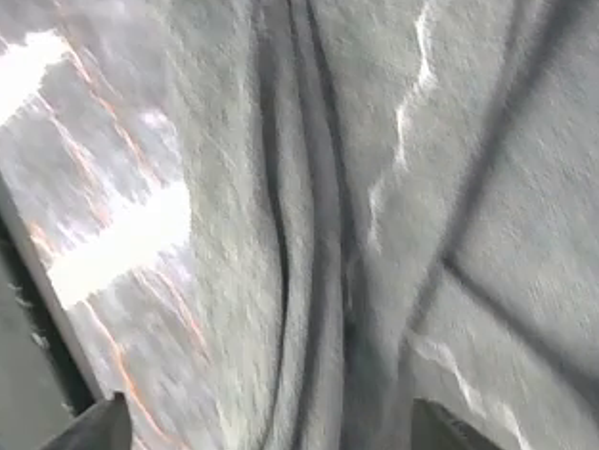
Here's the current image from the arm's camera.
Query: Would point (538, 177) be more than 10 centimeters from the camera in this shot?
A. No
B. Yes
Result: B. Yes
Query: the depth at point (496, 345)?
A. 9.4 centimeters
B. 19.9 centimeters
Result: B. 19.9 centimeters
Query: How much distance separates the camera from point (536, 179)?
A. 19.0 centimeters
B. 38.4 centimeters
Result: A. 19.0 centimeters
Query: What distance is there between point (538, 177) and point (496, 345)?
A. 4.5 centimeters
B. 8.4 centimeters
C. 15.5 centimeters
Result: A. 4.5 centimeters
